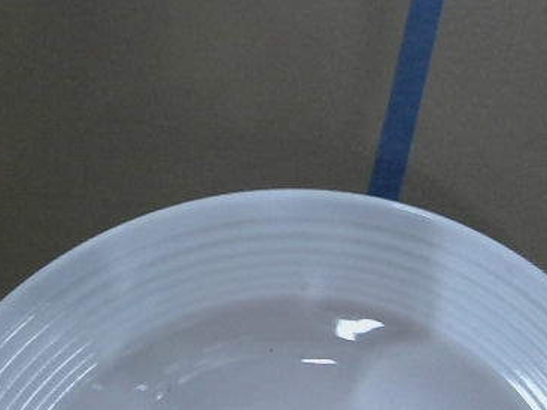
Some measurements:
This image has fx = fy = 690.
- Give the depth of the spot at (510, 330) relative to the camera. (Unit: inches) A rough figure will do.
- The spot at (510, 330) sits about 7 inches away.
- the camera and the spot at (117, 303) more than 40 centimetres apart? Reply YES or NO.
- NO
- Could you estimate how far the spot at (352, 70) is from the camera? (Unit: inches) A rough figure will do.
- Roughly 8 inches.
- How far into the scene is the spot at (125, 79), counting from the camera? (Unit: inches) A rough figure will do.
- Estimated at 8 inches.
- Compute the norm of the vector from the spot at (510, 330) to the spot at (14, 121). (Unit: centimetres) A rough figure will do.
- Roughly 15 centimetres.
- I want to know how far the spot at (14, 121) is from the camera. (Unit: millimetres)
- The spot at (14, 121) sits about 207 millimetres away.
